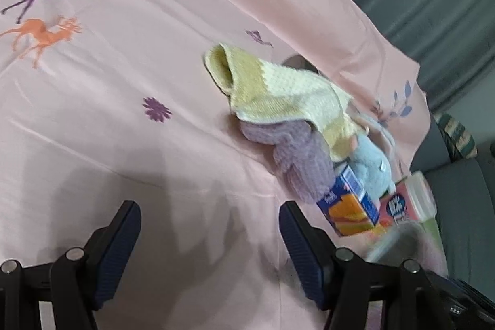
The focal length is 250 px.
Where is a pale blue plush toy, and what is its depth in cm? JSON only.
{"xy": [371, 166], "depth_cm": 22.8}
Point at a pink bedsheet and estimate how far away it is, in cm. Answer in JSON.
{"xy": [58, 127], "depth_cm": 13.6}
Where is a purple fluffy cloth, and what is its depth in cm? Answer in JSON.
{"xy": [297, 159], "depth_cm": 18.3}
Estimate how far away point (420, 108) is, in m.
0.60
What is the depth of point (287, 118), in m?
0.18
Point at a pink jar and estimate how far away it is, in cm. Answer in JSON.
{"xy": [410, 200], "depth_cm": 22.0}
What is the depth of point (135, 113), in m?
0.18
